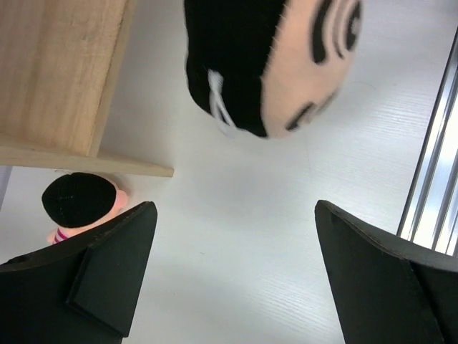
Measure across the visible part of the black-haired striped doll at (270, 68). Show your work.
Actual span ≈ 8.9 cm
Opposite edges: (187, 68), (348, 68)
Span in pixels = 348 - 187 = 161 px
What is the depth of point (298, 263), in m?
0.434
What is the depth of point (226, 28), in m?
0.131
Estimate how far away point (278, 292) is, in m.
0.438
